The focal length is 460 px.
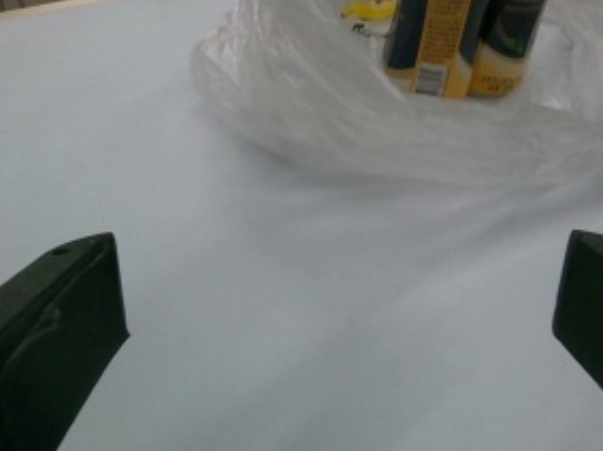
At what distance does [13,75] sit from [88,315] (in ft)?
1.055

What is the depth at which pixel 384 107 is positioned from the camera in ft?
0.975

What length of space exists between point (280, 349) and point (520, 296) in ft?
0.381

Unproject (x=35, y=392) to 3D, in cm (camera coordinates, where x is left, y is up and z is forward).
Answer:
(3.9, -2.4, 6.6)

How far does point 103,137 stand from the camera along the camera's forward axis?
0.283 metres

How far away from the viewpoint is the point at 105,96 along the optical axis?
1.025ft

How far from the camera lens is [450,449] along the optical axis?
170mm

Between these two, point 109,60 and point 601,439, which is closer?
point 601,439

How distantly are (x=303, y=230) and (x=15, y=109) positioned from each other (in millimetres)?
213

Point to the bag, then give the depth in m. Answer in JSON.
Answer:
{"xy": [341, 111], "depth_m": 0.306}

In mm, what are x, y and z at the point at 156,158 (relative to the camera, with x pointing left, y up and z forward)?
(86, 40, 271)

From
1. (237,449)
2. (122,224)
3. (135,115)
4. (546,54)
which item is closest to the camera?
(237,449)

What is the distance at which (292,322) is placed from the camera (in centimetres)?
20.2

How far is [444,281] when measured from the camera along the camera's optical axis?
0.222 metres

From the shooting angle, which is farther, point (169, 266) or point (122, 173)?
point (122, 173)

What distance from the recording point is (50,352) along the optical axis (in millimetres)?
70

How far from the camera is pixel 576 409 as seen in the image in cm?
18.4

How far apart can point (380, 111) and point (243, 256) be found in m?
0.140
